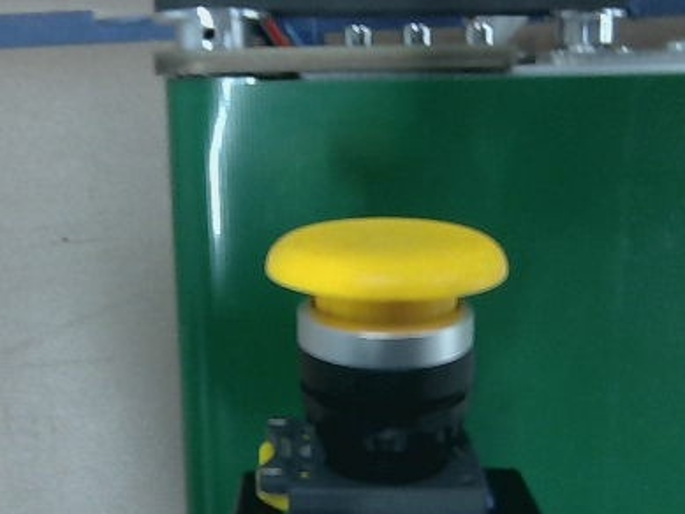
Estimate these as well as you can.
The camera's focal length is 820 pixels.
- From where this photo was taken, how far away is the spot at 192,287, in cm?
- 19.1 centimetres
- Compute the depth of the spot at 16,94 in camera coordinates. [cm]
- 24.2 centimetres
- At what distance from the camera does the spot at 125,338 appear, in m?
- 0.263 metres
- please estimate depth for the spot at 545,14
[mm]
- 213 millimetres
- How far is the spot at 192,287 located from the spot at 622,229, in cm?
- 10.4 centimetres
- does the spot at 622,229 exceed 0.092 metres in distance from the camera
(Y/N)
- Y
